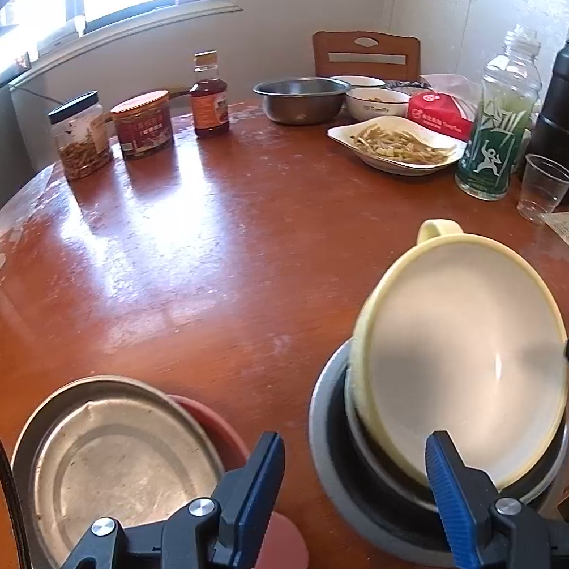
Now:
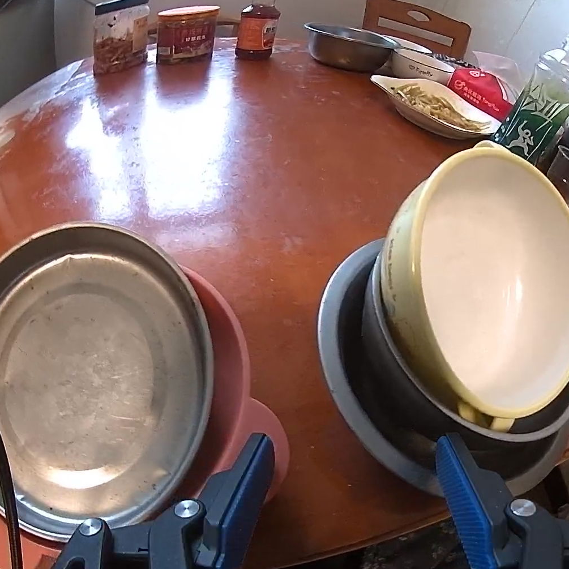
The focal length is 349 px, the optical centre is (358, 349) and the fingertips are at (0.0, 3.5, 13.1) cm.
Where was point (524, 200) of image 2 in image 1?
[482, 267]
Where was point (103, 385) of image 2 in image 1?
[146, 511]
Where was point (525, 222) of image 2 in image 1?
[488, 286]
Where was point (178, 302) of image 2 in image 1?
[190, 432]
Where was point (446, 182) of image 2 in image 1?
[398, 280]
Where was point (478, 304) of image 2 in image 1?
[454, 377]
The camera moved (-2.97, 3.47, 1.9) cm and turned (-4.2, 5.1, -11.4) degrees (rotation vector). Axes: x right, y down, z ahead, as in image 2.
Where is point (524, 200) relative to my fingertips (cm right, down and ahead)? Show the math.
In image 1: (482, 267)
Lens distortion: too large to triangulate
Estimated depth ≈ 14.1 cm
Right of the camera ≈ 7.9 cm
Down from the camera ≈ -7.1 cm
From the fingertips = (right, down, depth) - fingertips = (7.9, -7.1, 14.1) - (0.0, 3.5, 13.1) = (7.9, -10.6, 1.0) cm
Is that point where the fingertips would close? no
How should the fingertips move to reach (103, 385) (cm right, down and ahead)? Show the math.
In image 1: (146, 511)
Lens distortion: too large to triangulate
Estimated depth ≈ 12.4 cm
Right of the camera ≈ -11.3 cm
Down from the camera ≈ 1.6 cm
From the fingertips = (right, down, depth) - fingertips = (-11.3, 1.6, 12.4) - (0.0, 3.5, 13.1) = (-11.3, -1.9, -0.7) cm
Is that point where the fingertips would close? no
